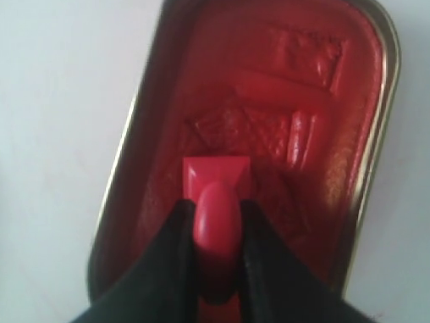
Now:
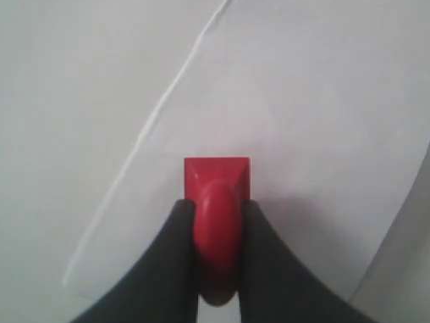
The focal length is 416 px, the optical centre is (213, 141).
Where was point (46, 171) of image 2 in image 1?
out of view
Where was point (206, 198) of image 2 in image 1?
moved
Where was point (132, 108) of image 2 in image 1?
out of view
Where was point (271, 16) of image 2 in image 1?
out of view
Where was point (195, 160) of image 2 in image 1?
moved
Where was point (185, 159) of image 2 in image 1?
moved
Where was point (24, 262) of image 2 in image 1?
out of view
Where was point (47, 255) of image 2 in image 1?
out of view
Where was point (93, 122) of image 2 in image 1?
out of view
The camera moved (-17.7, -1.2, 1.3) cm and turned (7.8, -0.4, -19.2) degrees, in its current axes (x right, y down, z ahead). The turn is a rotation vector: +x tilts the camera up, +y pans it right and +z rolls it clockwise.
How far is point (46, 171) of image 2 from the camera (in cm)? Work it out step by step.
Same point in image 1: out of view, so can't triangulate
Depth by eye ≈ 16.3 cm
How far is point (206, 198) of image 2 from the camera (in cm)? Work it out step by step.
Same point in image 1: it moved, so can't triangulate
Depth by eye ≈ 10.6 cm
